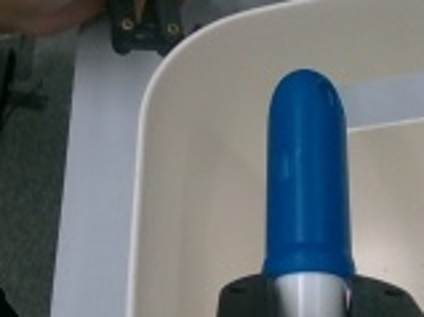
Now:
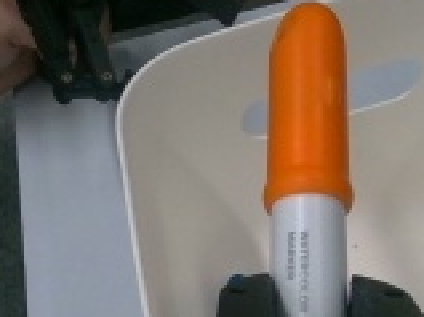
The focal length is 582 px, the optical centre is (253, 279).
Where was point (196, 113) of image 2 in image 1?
[251, 96]
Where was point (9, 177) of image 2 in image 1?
hidden
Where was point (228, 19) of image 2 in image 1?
out of view
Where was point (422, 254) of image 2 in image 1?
out of view
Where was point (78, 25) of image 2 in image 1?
out of view
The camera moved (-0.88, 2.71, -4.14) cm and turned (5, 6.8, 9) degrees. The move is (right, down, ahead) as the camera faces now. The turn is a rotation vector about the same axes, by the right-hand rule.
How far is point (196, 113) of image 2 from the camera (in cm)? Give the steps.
In image 1: (251, 96)
Lens distortion: small
Without the rotation = (251, 96) rotated by (-5, -6.8, -9) degrees = (158, 157)
Disparity in y = 157 − 113 = 44 px
Pixels from centre = 157 − 279 = -122 px
Depth = (focal length × move down − pixels from centre × move ahead) ÷ disparity = (582 × 2.71 − (-122) × (-4.14)) ÷ 44 = (1577.22 − 505.08) ÷ 44 = 1072.14 ÷ 44 = 24.4 cm
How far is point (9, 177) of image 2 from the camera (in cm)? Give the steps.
In image 1: hidden, so can't triangulate
Depth ≈ 129.5 cm
